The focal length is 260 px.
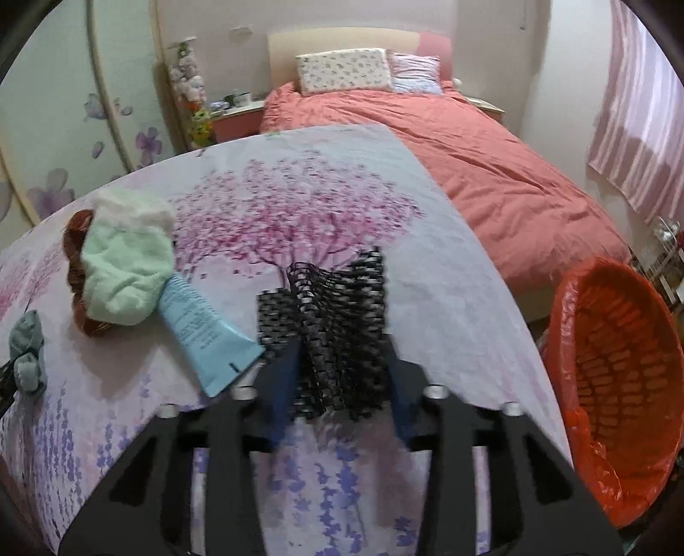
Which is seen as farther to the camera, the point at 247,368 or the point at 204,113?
the point at 204,113

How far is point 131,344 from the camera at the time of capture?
13.5 centimetres

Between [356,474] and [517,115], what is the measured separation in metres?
3.350

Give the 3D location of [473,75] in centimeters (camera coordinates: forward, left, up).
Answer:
(171.5, -125.1, 194.0)

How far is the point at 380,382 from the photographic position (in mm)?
94

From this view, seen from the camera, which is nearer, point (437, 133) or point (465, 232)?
point (465, 232)

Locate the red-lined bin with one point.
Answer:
[616, 364]

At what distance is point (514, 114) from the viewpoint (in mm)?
2028

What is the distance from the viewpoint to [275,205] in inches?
8.67

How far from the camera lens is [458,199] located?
26.82 inches

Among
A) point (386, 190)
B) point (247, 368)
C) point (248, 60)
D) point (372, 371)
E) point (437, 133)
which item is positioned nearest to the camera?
point (372, 371)

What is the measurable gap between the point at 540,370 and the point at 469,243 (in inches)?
4.24

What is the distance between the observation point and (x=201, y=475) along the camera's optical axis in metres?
0.084

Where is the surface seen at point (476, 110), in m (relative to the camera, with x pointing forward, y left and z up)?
(1.405, -0.947, 1.186)

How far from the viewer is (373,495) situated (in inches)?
3.47

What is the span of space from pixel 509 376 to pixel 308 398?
10.9cm

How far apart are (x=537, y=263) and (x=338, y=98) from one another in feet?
5.020

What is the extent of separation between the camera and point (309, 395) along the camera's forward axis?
0.105 meters
